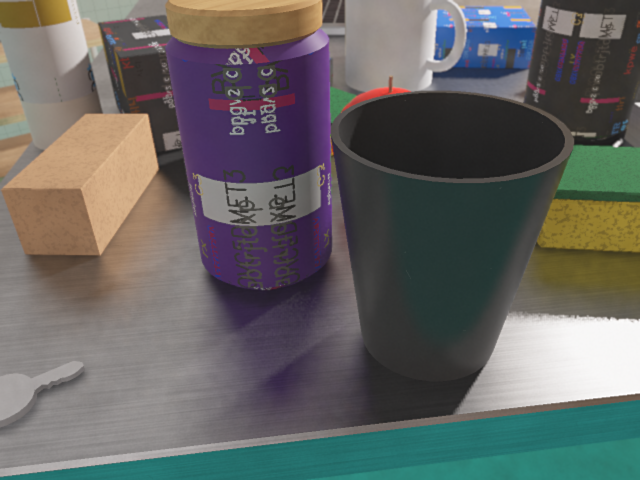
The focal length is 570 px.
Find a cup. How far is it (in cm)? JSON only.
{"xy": [442, 231], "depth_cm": 19.4}
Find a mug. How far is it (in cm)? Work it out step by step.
Position in the image: (397, 42)
Opposite edges: (346, 45), (464, 45)
Size in pixels = 464 - 346 = 118 px
Physical size ~ 11.4 cm
Depth = focal length * physical size / size in pixels = 570 * 11.4 / 118 = 55.1 cm
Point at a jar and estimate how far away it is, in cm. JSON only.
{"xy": [255, 135], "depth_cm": 25.1}
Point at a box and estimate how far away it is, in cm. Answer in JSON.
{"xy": [487, 37], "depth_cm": 60.8}
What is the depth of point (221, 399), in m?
0.242
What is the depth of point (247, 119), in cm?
24.6
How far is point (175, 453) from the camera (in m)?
0.222
